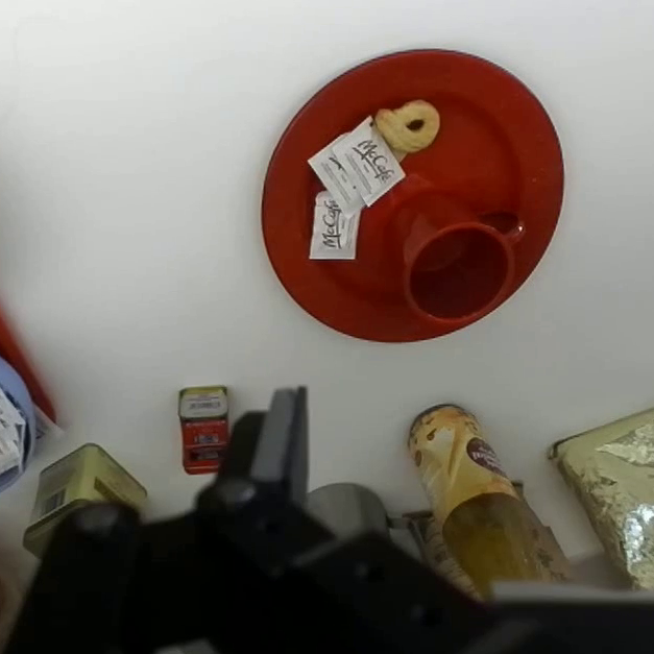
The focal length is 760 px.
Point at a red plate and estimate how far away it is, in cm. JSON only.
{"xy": [316, 293], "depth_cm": 68.6}
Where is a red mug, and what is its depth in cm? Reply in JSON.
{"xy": [458, 270], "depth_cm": 65.8}
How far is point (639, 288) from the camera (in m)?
0.751
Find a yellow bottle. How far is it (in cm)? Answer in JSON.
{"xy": [466, 468], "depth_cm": 72.0}
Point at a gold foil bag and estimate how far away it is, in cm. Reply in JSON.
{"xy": [639, 468], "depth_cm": 80.0}
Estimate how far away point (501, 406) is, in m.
0.807
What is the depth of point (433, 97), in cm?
61.6
